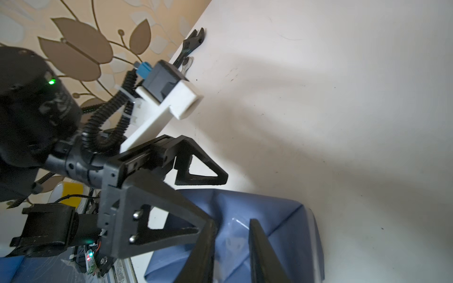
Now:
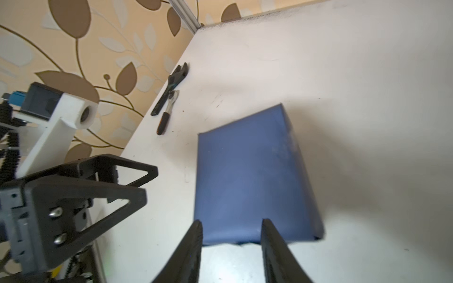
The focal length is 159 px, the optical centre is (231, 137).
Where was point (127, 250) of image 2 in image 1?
hidden
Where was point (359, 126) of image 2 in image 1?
[366, 120]
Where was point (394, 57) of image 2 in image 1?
[417, 56]
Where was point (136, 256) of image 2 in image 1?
hidden
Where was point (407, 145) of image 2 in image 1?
[406, 143]
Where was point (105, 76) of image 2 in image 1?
[119, 31]
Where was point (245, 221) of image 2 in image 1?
moved
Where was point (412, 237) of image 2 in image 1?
[388, 218]
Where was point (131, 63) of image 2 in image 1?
[146, 20]
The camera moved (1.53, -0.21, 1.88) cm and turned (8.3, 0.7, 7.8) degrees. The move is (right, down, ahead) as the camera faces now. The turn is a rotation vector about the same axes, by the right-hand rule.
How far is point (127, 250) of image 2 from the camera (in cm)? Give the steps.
Match in image 1: hidden, so can't triangulate
Estimated depth ≈ 34.4 cm
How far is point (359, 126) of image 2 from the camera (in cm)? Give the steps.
Match in image 1: (366, 120)
Lens distortion: small
Without the rotation = (366, 120) rotated by (-8.3, -0.7, -7.8) degrees = (359, 125)
Parallax in y = 125 - 126 = -1 px, too small to triangulate
Estimated depth ≈ 21.0 cm
